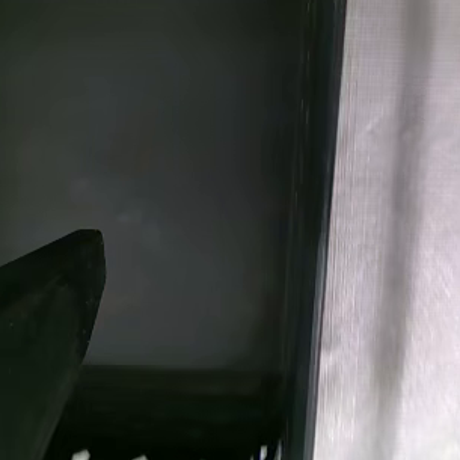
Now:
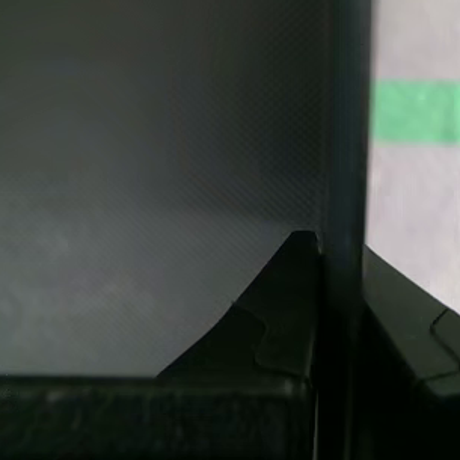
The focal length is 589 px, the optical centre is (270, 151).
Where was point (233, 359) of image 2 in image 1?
on the gripper
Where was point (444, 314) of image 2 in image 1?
on the gripper
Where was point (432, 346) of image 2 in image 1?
on the gripper
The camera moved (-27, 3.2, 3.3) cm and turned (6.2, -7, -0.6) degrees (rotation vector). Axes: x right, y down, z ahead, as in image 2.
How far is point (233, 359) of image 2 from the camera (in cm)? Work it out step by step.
In image 1: it moves with the camera, so can't triangulate
Estimated depth ≈ 6.1 cm
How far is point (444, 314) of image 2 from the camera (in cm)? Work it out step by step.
In image 1: it moves with the camera, so can't triangulate
Estimated depth ≈ 7.3 cm
